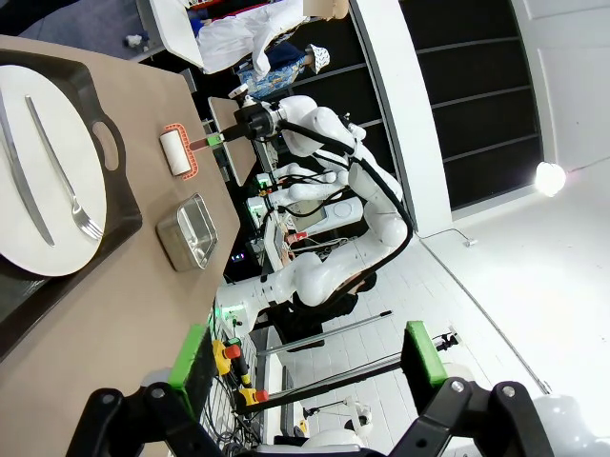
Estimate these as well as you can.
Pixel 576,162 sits 13 ft from the camera.
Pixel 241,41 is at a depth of 5 ft.
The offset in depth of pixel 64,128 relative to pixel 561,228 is -11 ft.
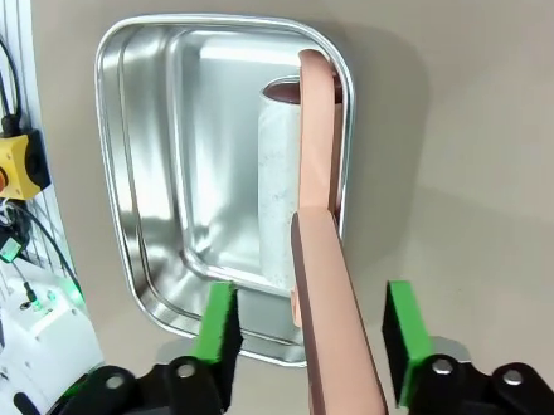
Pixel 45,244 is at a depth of 2 ft.
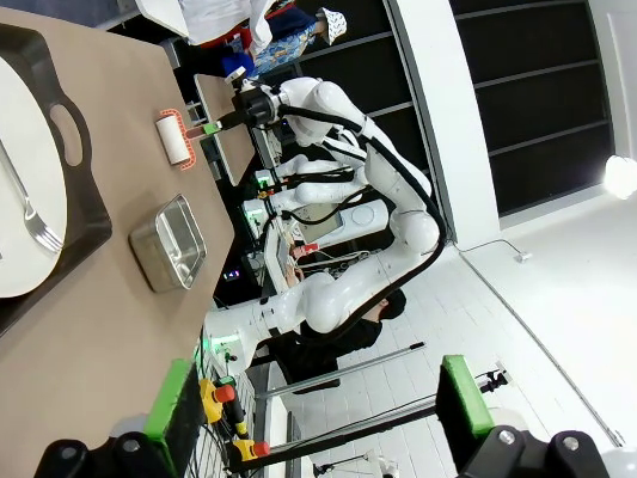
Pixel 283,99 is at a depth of 3 ft.
